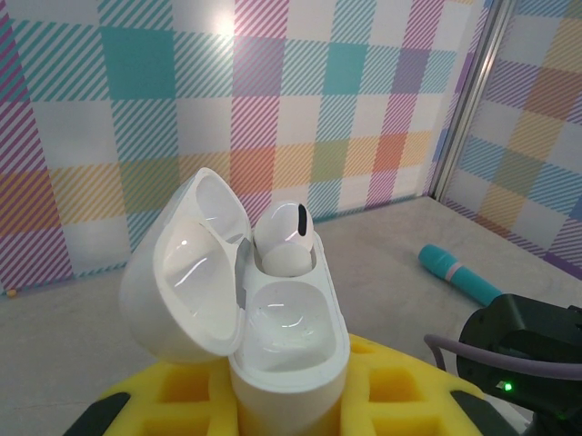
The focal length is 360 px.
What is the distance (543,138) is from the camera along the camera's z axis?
0.750 metres

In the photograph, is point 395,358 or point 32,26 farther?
point 32,26

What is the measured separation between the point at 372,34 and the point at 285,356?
0.693m

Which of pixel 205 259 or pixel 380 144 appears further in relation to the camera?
pixel 380 144

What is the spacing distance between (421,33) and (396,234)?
404mm

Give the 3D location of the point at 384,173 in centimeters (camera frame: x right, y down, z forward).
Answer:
(23.1, -10.9, 84.0)

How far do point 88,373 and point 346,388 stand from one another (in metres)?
0.442

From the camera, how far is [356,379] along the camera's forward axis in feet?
0.214

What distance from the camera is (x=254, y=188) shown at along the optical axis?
66.2 centimetres

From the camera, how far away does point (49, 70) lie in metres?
0.422

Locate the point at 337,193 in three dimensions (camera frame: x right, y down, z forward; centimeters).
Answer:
(11.4, -5.6, 78.8)

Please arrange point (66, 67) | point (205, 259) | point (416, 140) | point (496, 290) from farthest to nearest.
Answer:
point (416, 140)
point (496, 290)
point (66, 67)
point (205, 259)

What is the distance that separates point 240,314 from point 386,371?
0.030 m

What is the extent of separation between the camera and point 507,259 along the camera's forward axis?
0.710 meters

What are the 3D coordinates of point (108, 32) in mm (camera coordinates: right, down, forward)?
(-218, -230, 435)

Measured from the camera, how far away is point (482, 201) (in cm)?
88.7

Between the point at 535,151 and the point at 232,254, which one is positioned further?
the point at 535,151

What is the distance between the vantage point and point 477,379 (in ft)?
0.773

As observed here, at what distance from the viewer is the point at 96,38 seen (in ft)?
1.417

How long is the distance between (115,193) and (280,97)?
1.002 feet

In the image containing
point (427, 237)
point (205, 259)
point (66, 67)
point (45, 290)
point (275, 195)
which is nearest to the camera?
point (205, 259)

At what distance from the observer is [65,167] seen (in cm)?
48.0

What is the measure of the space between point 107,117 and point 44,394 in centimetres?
34.1
